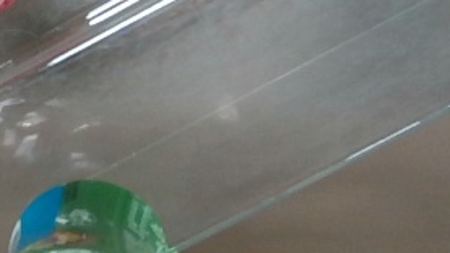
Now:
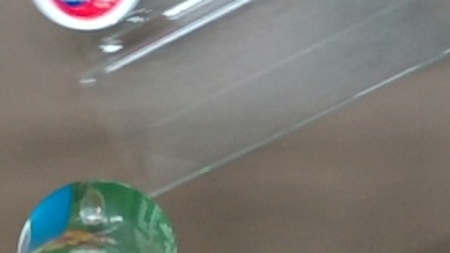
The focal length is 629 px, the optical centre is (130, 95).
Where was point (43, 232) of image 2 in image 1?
moved
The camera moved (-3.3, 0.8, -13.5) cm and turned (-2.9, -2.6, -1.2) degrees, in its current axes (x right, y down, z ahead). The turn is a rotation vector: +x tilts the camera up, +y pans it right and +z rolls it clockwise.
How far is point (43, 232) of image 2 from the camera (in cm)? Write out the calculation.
Match in image 1: it moved, so can't triangulate
Depth ≈ 17.5 cm
